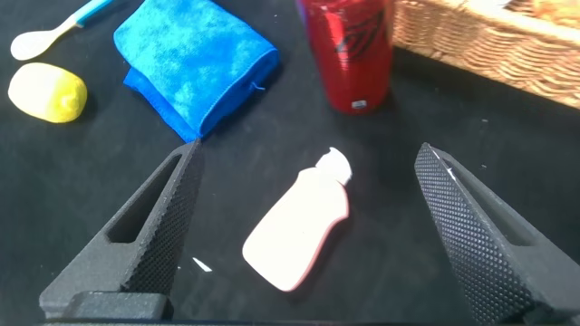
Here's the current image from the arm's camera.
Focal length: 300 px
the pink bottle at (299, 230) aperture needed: 0.047 m.
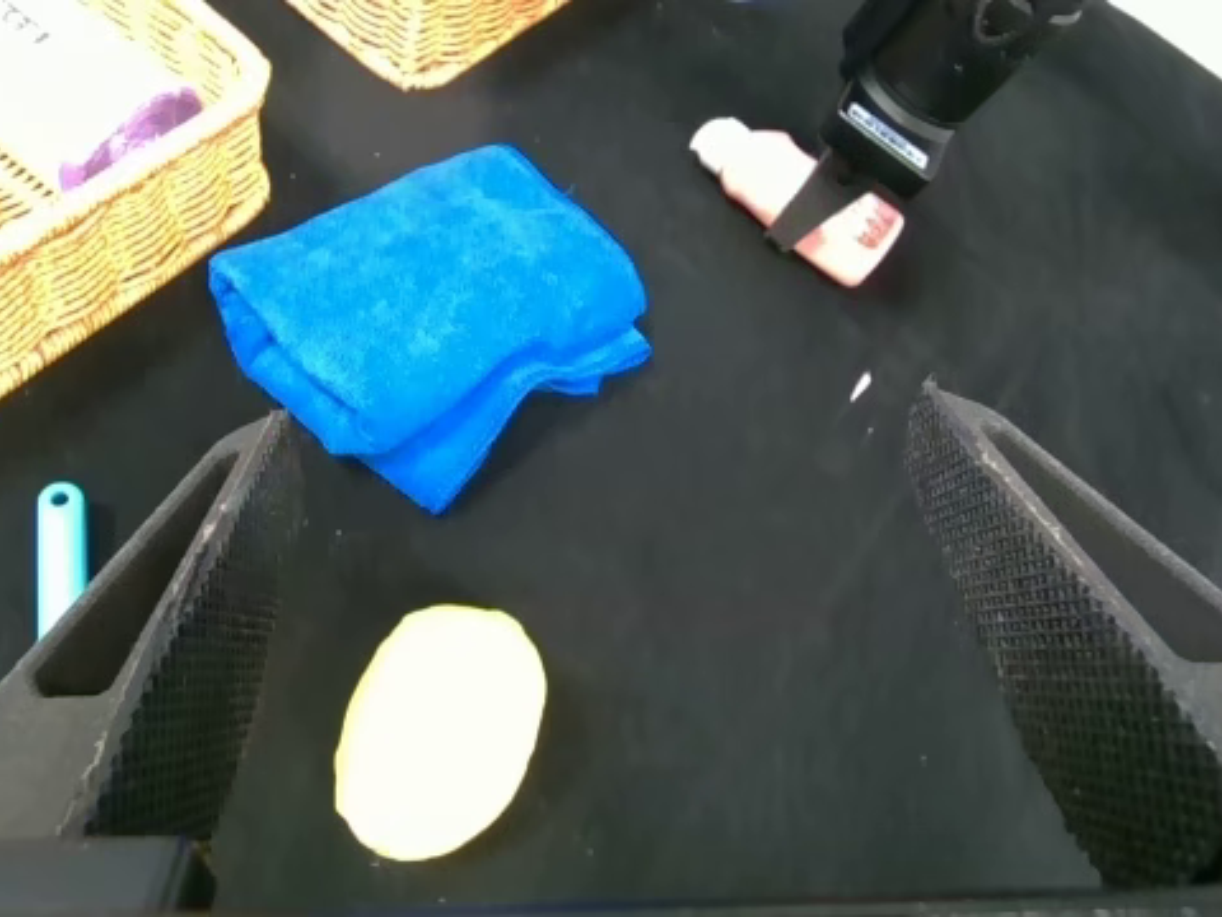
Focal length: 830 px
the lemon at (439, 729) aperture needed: 0.059 m.
